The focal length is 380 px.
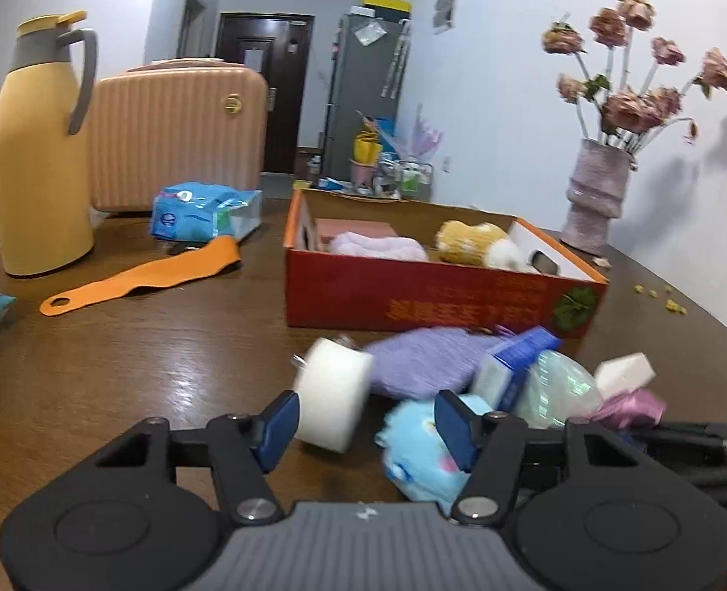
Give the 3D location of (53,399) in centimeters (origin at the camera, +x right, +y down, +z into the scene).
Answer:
(-22.0, 7.1, 19.2)

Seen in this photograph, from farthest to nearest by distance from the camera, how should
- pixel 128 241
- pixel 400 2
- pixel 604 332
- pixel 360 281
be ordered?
pixel 400 2, pixel 128 241, pixel 604 332, pixel 360 281

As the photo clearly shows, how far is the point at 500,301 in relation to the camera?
33.6 centimetres

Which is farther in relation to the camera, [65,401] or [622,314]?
[622,314]

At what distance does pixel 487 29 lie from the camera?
146.9 centimetres

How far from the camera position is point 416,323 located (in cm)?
33.5

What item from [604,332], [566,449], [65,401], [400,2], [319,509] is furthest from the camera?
[400,2]

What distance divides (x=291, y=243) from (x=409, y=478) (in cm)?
20.2

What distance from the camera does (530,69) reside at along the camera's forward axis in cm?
120.4

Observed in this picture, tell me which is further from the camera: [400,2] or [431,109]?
[400,2]

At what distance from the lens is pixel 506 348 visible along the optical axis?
0.768 feet

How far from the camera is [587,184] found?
0.667 m

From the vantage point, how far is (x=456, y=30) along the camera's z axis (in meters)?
1.786

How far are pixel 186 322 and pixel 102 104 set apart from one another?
0.419 m

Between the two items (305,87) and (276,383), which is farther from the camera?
(305,87)

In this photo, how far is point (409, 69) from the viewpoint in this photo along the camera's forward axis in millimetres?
2628

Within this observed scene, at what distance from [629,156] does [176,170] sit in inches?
33.36

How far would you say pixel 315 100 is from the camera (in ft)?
14.011

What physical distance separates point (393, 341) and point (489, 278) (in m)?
0.116

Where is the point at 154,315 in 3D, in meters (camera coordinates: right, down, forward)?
(-0.189, 0.017, 0.306)

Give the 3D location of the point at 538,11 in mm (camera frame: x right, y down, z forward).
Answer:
(686, -1136, 1069)

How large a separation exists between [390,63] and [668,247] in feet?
9.055

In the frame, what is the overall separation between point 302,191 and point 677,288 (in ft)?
2.721
